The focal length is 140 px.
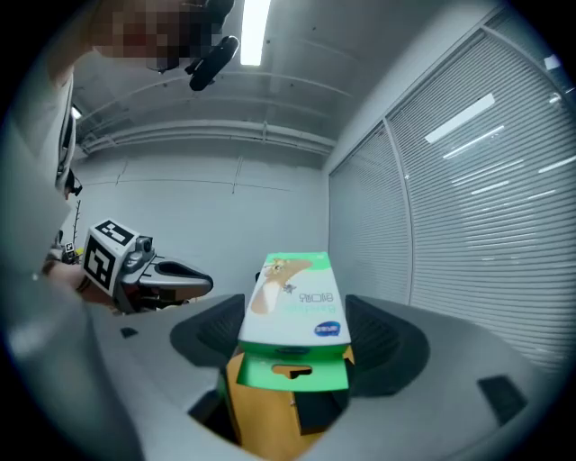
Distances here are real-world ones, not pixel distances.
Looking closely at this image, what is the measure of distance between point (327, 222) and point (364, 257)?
32.58 inches

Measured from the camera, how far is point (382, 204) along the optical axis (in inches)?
37.06

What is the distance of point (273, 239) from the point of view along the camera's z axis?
1852 millimetres

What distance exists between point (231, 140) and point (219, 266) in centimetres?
197.4

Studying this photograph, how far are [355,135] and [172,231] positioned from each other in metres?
2.65

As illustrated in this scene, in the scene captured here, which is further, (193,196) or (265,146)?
(265,146)

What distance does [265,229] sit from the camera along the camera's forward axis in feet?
6.08

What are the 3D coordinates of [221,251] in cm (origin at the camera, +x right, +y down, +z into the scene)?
(-93.8, 30.2, 169.6)

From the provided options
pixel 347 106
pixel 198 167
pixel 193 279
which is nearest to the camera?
pixel 193 279

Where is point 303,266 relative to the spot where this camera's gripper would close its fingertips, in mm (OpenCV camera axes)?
(18, -20, 12)

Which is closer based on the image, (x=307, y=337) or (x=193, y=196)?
(x=307, y=337)

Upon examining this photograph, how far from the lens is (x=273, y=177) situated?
198.7cm

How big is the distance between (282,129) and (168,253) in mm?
2276

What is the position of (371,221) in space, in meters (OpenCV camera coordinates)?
(0.669, -0.068, 1.051)

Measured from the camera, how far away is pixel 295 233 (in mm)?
1924

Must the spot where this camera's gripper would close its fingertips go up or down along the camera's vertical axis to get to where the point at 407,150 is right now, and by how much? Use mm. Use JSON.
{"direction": "up", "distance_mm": 588}

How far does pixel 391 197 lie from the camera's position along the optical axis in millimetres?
854

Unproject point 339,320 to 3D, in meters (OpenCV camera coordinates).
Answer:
(0.030, 0.057, 0.074)

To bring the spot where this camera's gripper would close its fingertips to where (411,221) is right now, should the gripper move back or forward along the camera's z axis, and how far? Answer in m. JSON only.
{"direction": "forward", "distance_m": 0.577}

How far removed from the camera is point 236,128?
1461 mm

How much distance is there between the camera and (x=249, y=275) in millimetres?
1724

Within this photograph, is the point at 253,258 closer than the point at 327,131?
Yes

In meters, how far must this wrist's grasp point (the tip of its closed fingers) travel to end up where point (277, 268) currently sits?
0.02

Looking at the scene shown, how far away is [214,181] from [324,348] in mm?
2215

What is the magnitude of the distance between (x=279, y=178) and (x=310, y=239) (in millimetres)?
1041

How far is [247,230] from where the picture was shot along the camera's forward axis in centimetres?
180.6

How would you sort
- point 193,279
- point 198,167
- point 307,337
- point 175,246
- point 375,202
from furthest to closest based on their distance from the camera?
1. point 198,167
2. point 175,246
3. point 375,202
4. point 193,279
5. point 307,337
